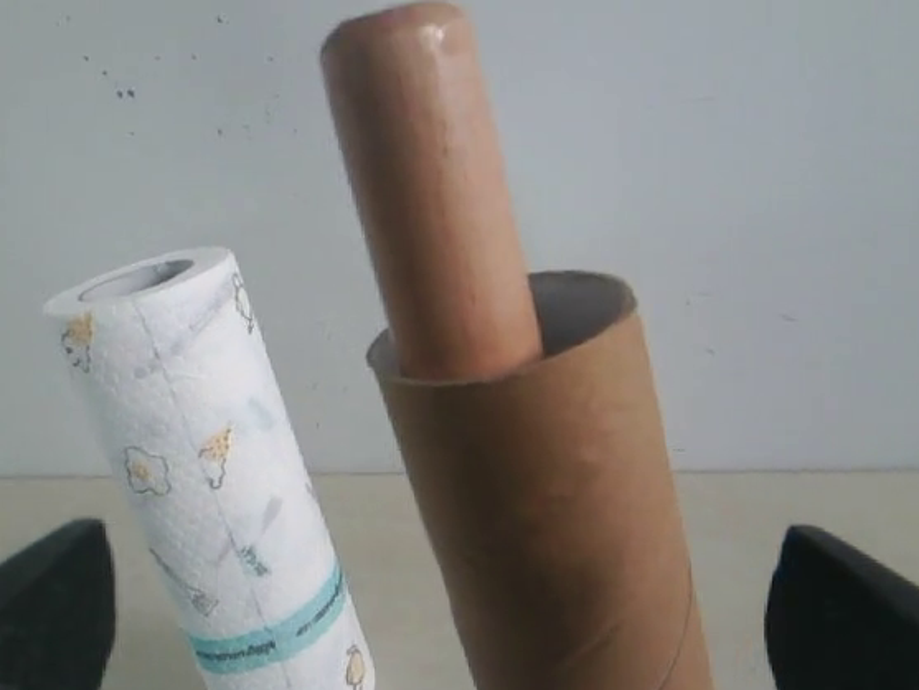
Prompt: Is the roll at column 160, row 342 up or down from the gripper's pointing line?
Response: down

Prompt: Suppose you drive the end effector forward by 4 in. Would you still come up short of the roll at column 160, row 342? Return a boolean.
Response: true

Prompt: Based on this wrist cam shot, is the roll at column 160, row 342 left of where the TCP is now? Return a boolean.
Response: true

